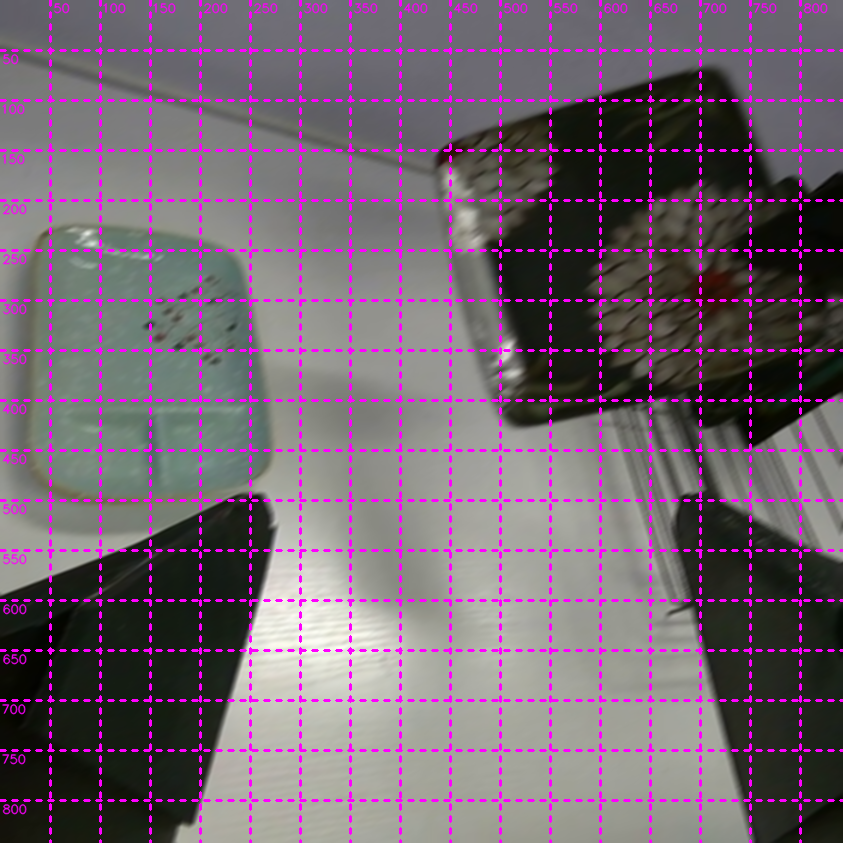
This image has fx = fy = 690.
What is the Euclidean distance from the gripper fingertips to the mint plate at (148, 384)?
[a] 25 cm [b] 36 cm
b
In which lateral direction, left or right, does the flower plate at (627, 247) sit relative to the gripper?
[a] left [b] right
b
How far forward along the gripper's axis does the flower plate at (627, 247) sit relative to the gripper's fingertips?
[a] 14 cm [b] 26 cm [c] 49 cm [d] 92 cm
b
